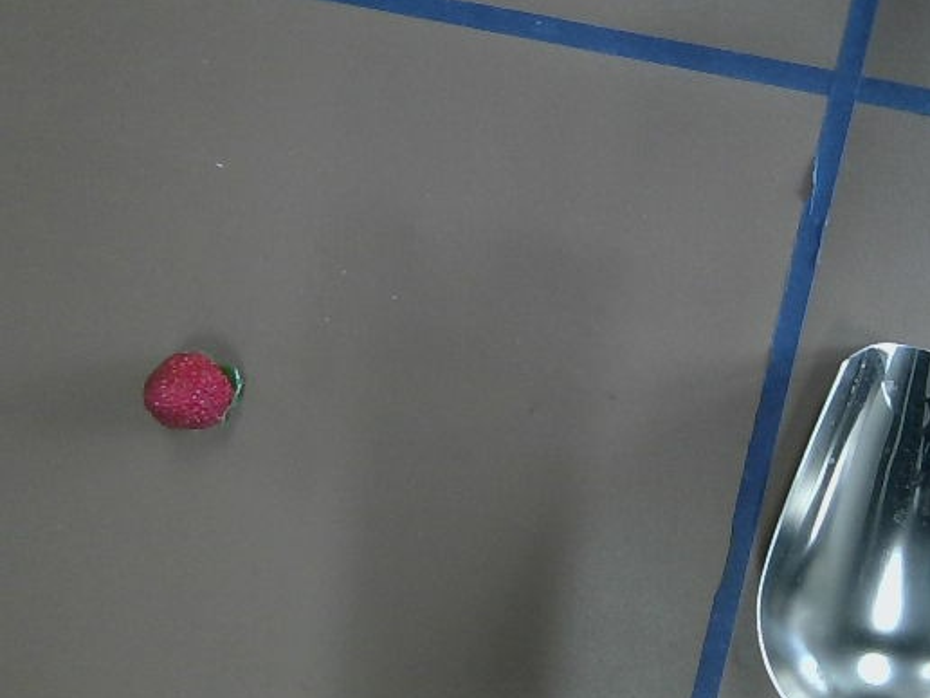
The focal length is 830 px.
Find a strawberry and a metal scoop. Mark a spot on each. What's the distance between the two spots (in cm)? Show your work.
Strawberry: pixel (190, 392), depth ≈ 32.0 cm
Metal scoop: pixel (898, 599), depth ≈ 30.7 cm
Difference across the image ≈ 27.7 cm
Depth difference = 32.0 - 30.7 = 1.3 cm
Distance = √(difference across the image² + depth difference²) = √(27.7² + 1.3²) = 27.7 cm
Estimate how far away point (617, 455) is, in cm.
33.3
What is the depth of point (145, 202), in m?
0.346
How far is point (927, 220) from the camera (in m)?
0.320
